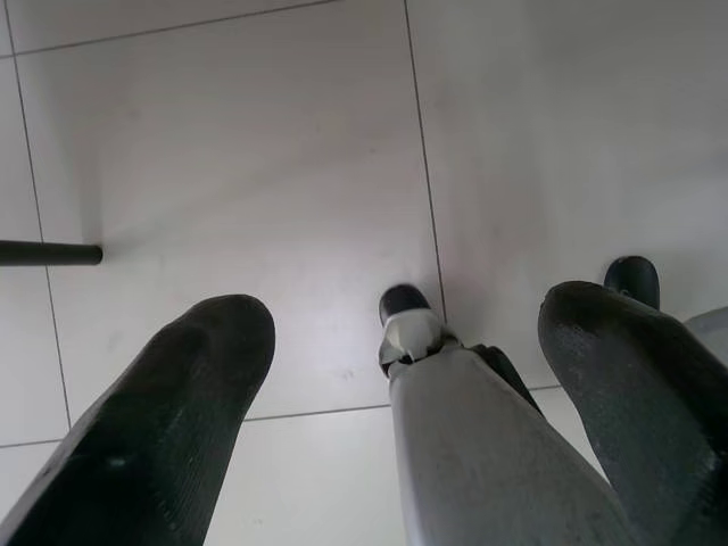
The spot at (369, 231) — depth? 64.2 centimeters
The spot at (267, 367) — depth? 10.3 centimeters
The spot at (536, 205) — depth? 62.6 centimeters
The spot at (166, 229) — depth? 66.2 centimeters
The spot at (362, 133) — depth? 63.1 centimeters
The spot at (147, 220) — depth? 66.3 centimeters
